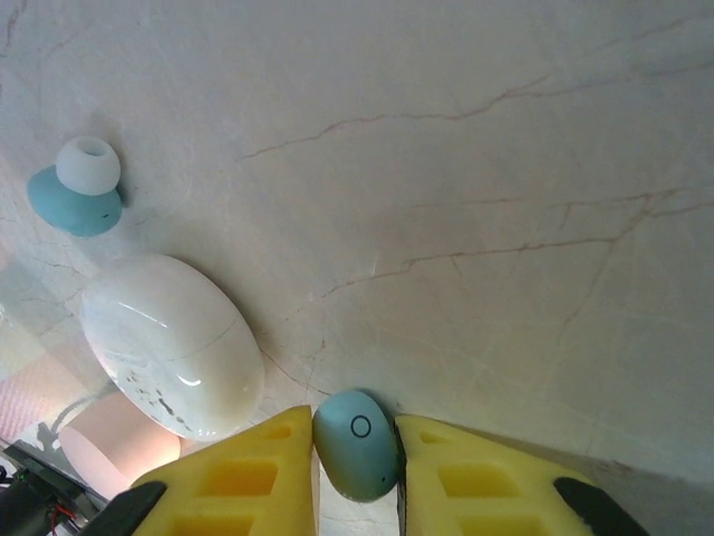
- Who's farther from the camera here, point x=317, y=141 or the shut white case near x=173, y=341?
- It would be the shut white case near x=173, y=341.
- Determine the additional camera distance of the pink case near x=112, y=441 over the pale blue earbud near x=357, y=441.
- 0.071 metres.
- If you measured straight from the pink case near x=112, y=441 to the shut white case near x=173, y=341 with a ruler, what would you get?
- Approximately 0.092 metres.
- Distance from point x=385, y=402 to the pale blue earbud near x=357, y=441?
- Just about 0.012 metres.
